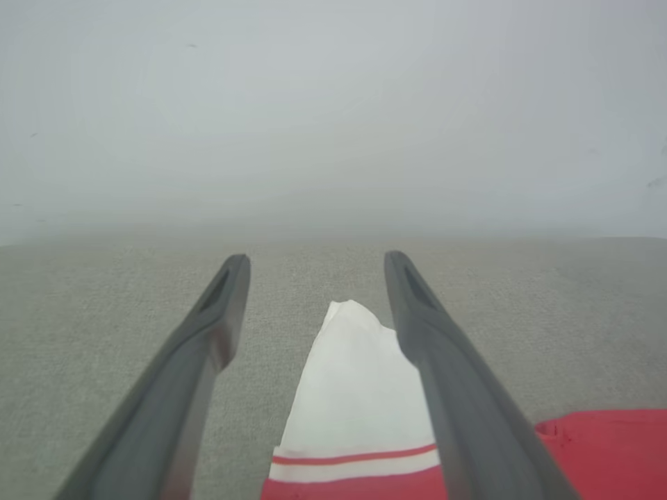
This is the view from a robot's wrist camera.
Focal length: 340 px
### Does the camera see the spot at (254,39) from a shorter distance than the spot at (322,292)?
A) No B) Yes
A

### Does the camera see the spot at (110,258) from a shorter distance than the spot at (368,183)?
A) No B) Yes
B

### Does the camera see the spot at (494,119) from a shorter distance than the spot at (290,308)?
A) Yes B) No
B

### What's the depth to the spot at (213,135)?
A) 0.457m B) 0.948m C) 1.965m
A

